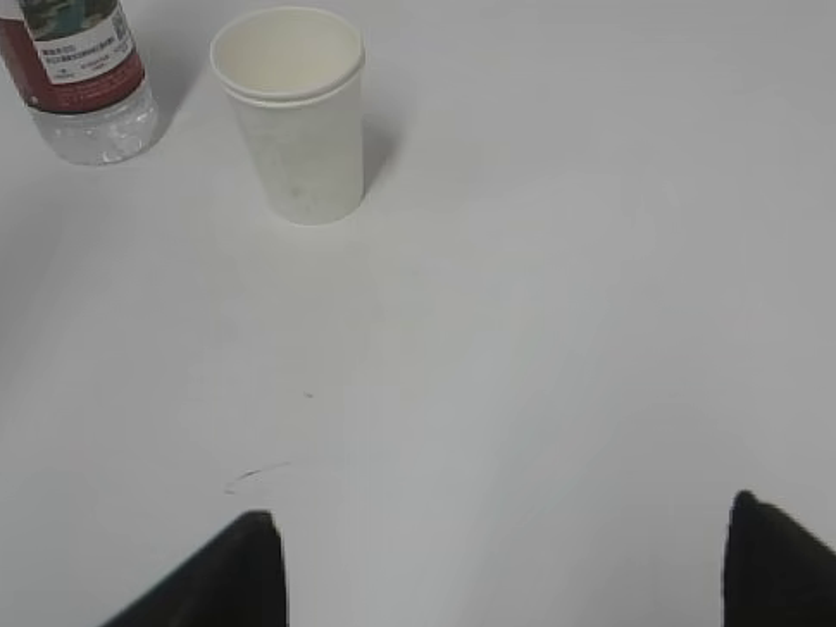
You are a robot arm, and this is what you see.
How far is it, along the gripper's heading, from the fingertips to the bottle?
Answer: 35.6 cm
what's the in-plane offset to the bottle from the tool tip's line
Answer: left by 20.9 cm, up by 4.8 cm
